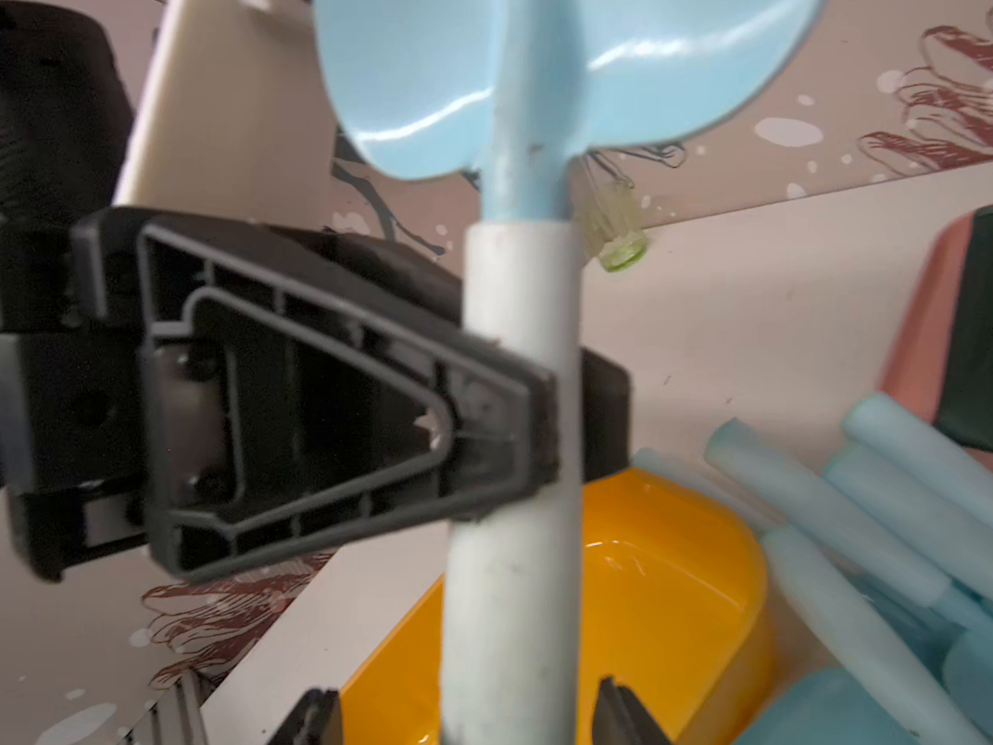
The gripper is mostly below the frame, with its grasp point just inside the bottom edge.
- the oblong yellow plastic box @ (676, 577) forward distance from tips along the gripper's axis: 171 millimeters
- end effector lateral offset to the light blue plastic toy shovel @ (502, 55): right: 5 millimeters
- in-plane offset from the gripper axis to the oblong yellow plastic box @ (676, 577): right: 122 millimeters, down: 129 millimeters
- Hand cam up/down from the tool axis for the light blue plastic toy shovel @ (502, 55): up
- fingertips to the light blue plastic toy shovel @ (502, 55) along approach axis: 24 millimeters
